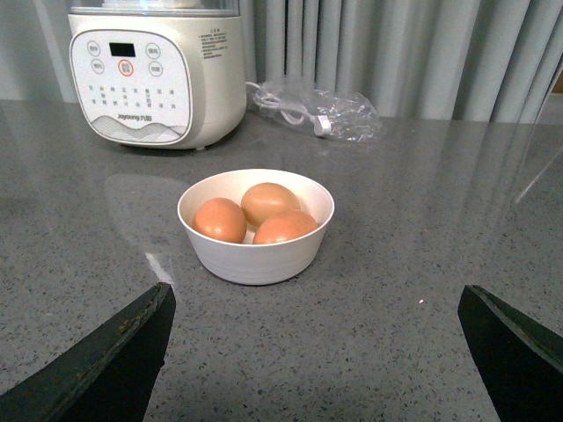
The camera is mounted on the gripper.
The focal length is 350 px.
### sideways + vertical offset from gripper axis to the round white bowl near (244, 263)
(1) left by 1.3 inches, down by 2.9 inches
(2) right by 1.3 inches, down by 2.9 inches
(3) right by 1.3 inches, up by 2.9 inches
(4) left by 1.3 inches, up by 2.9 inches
(1)

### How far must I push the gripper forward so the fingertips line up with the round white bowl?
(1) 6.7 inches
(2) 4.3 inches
(2)

